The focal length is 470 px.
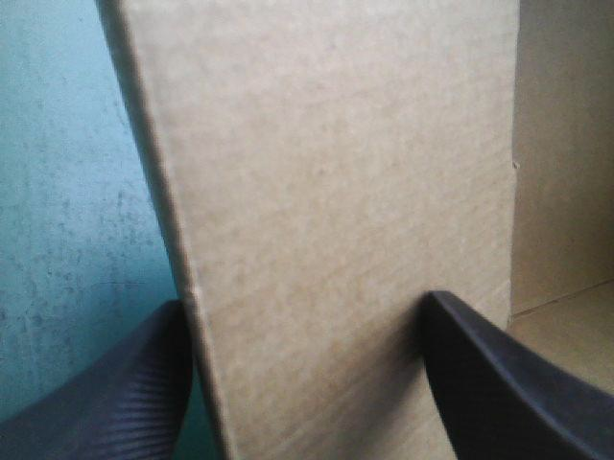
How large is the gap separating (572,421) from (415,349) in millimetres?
59

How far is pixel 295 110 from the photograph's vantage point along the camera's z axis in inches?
3.31

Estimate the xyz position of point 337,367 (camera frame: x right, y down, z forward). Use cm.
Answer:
(0.7, 3.5, 10.4)

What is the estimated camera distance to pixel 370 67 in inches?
3.69

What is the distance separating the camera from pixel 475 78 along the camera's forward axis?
0.384ft

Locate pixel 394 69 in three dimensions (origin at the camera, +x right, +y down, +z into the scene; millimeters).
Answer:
(19, -28, 98)

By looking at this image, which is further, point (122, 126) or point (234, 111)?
point (122, 126)

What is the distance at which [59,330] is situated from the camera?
11.12 inches

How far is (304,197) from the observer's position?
0.292 ft

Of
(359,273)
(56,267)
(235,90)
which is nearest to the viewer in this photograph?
(235,90)

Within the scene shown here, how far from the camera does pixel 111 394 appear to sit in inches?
3.04

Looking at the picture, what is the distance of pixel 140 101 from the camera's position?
0.067 m

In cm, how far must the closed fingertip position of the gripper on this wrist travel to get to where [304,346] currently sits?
2.4

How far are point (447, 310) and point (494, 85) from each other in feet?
0.197

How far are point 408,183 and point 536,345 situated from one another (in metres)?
0.154

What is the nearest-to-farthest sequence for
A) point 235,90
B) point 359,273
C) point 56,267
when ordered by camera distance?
point 235,90, point 359,273, point 56,267

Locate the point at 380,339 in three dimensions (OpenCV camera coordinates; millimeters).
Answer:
(18, 32, 112)

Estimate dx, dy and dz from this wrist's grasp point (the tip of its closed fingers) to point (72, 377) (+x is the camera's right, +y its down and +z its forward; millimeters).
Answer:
(-135, 67, 157)

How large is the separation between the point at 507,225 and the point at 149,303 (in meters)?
0.240

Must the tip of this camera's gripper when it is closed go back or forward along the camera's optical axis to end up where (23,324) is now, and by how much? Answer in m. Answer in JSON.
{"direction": "forward", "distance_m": 0.155}

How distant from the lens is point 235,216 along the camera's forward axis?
80 millimetres

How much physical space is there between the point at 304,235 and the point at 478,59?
0.064m

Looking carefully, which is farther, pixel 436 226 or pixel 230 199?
pixel 436 226

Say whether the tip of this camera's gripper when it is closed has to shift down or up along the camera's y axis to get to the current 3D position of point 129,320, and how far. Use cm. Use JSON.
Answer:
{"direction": "down", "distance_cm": 4.1}

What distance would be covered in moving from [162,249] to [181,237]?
0.867ft

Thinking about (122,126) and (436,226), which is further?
(122,126)

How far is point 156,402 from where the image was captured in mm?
93
